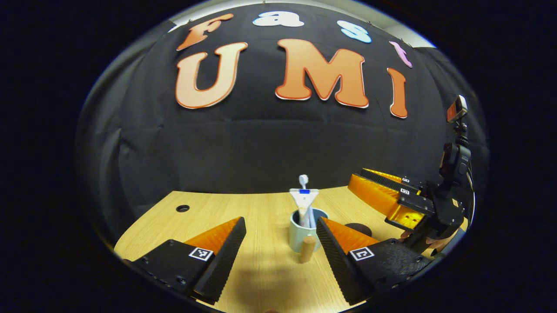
- hey which is further back, the point at x=348, y=250 or the point at x=188, y=94
Options: the point at x=348, y=250 | the point at x=188, y=94
- the point at x=188, y=94
- Give me the depth of the point at x=225, y=95.
Options: 42 centimetres | 26 centimetres
- 42 centimetres
- Compute the depth of the point at x=199, y=120 in camera coordinates.
Options: 45 centimetres | 26 centimetres
- 45 centimetres
